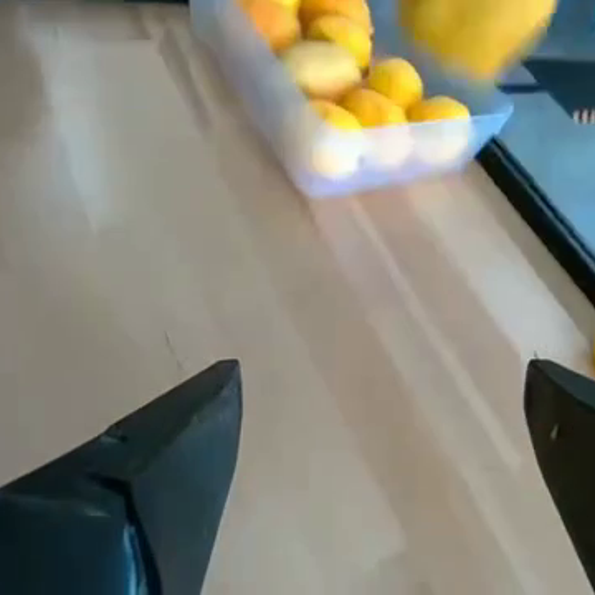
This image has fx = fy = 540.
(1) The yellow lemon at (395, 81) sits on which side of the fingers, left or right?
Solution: Right
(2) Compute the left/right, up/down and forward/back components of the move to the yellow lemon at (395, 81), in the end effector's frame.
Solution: 39 mm to the right, then 65 mm up, then 378 mm forward
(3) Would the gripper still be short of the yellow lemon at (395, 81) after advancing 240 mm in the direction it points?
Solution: Yep
